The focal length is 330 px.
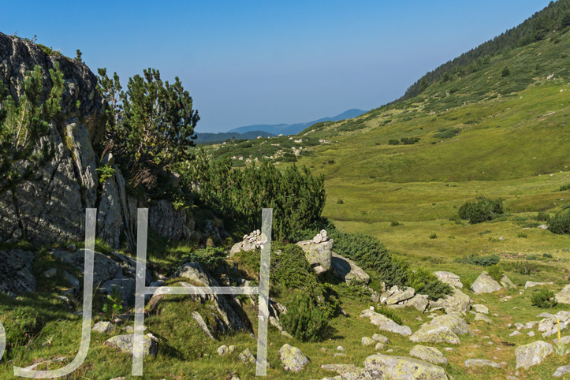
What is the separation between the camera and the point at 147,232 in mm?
17360

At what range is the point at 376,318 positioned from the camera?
63.1 ft

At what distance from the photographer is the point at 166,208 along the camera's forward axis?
1945 centimetres

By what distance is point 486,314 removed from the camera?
21.3m

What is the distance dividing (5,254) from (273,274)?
13.1 meters

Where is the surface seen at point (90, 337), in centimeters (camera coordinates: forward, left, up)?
(749, 450, -342)

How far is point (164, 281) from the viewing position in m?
11.8

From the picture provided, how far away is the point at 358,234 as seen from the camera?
108 ft

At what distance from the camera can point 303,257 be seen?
71.0 feet

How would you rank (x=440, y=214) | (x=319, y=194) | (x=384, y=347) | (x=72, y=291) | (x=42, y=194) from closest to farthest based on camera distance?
(x=72, y=291) → (x=42, y=194) → (x=384, y=347) → (x=319, y=194) → (x=440, y=214)

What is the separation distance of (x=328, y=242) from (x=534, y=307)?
13373 millimetres

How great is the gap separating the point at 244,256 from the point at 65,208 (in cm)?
1041

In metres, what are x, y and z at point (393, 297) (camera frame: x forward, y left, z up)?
(23.15, -7.48, -7.46)

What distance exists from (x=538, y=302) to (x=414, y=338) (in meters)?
10.9

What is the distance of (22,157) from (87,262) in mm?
4104

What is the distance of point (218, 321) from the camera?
38.0 ft

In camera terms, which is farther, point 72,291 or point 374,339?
point 374,339

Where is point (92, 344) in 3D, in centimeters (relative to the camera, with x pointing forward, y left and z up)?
(732, 435, -350)

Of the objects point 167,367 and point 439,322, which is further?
point 439,322

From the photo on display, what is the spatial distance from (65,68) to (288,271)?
15377 millimetres

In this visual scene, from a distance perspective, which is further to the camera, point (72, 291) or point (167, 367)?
point (72, 291)

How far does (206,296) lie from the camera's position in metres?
12.0

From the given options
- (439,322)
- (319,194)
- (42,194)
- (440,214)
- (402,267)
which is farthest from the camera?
(440,214)
